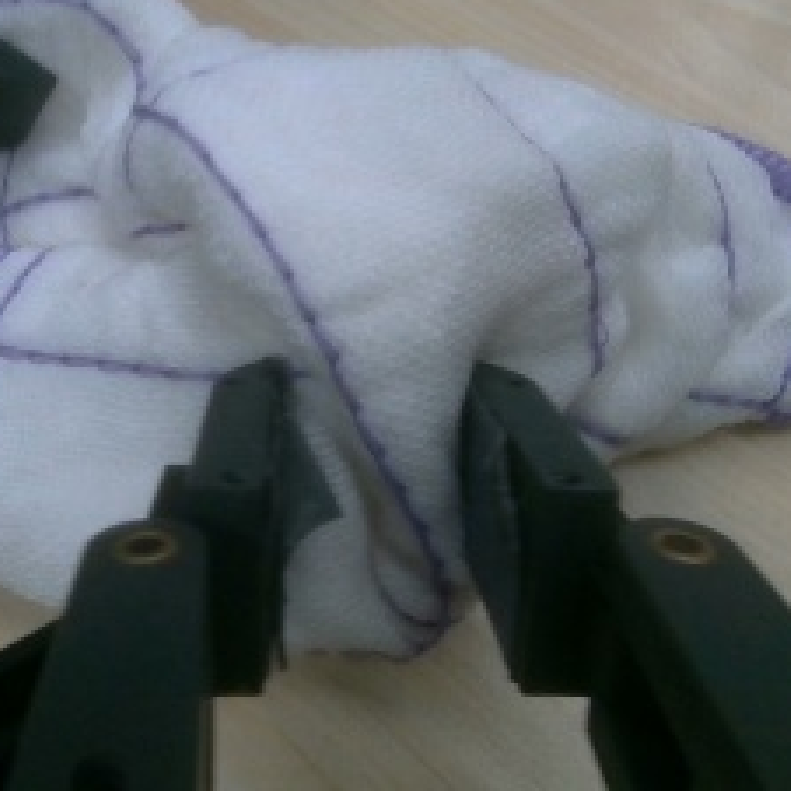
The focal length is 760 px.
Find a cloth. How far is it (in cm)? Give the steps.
Pixel: (397, 215)
Endpoints: (329, 649), (451, 49)
Span in pixels = √((451 − 329)² + (649 − 49)²) = 612 px
Actual span ≈ 7.2 cm
Distance = focal length × actual span / span in pixels = 760 × 7.2 / 612 = 8.9 cm
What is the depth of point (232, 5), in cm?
18.9
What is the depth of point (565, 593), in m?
0.071
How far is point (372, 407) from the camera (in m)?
0.080
